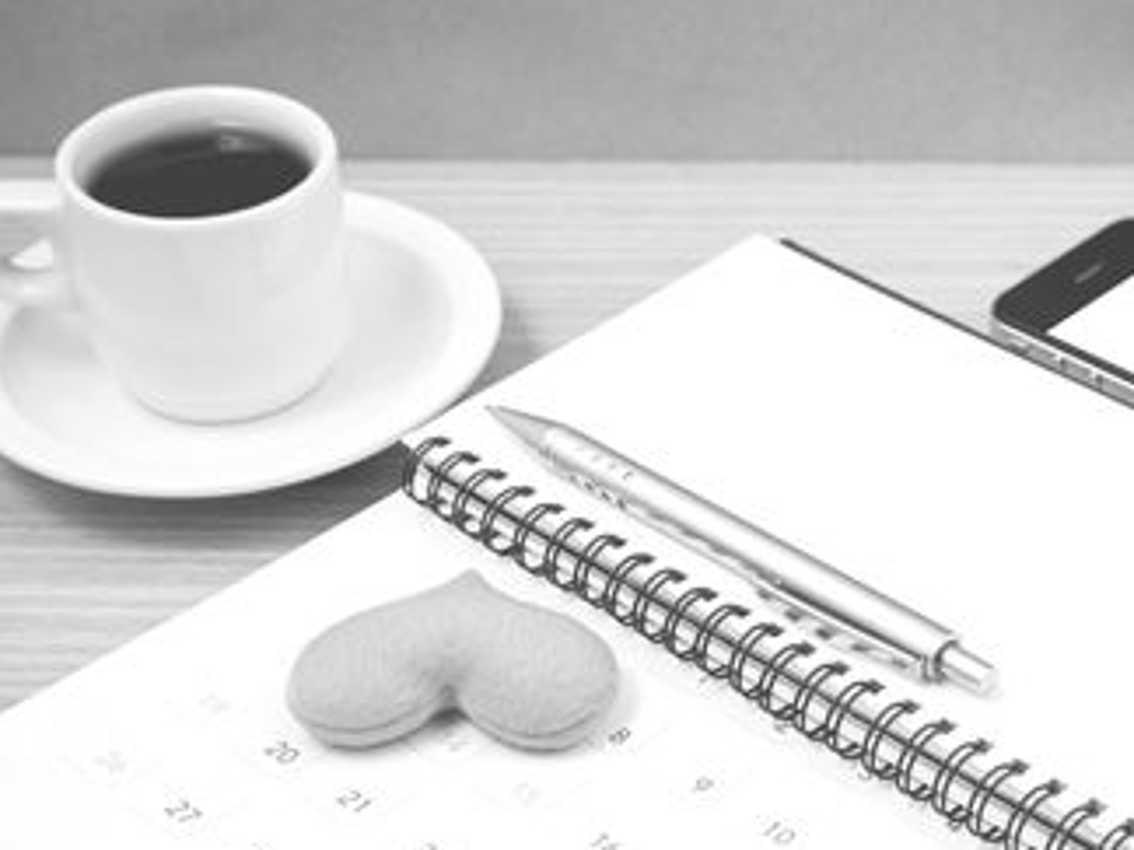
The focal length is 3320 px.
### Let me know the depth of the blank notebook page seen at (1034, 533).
28.2 in.

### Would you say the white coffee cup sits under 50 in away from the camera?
Yes.

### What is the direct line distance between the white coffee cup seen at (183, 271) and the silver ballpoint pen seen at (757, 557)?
5.9 in.

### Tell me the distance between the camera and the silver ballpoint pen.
27.9 in.

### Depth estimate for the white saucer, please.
30.3 in.

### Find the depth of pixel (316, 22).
34.4 in.

